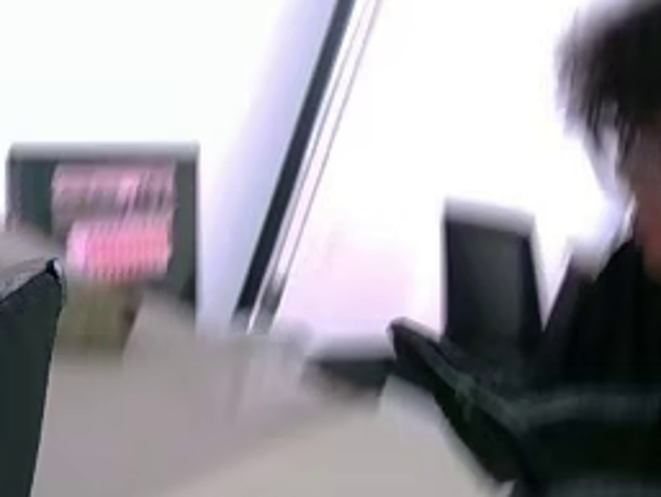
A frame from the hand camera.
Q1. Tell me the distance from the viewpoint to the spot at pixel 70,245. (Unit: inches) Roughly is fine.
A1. about 41 in

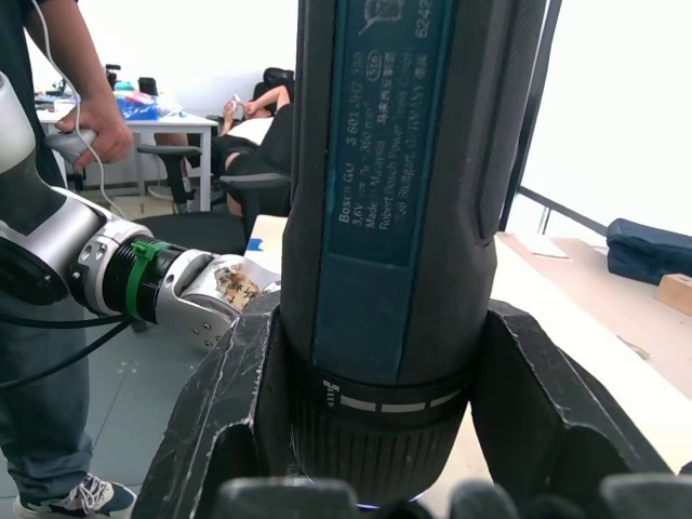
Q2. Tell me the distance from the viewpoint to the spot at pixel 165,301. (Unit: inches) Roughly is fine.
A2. about 10 in

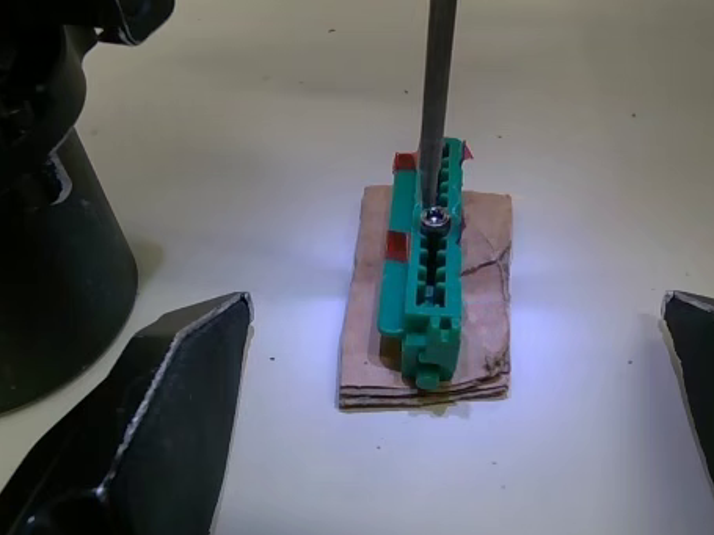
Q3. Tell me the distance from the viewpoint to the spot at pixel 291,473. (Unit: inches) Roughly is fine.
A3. about 4 in

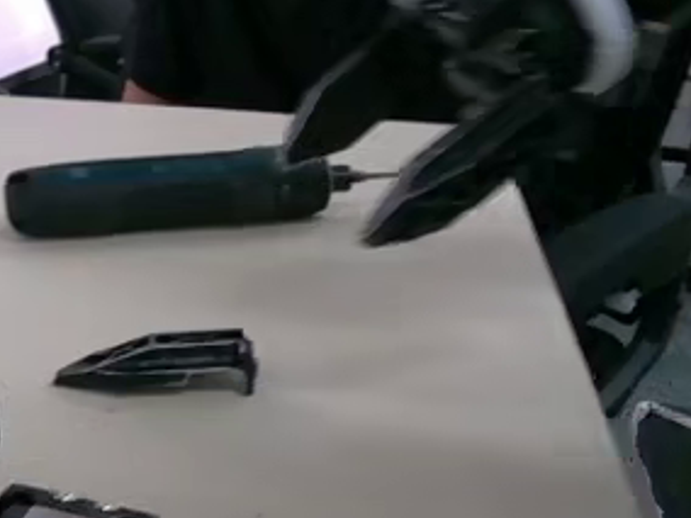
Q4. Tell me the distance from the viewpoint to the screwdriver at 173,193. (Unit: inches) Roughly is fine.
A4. about 20 in

